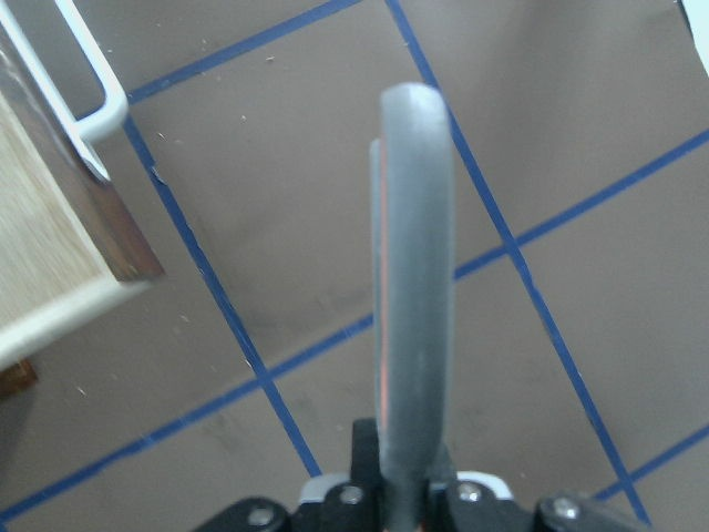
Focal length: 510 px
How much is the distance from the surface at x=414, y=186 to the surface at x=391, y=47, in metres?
0.373 m
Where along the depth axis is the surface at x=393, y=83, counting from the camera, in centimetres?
42.9 cm
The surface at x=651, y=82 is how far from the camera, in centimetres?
45.4 cm
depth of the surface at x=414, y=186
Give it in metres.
0.095 m
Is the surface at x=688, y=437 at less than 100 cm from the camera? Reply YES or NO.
YES
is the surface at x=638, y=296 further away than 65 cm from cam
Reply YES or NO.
NO
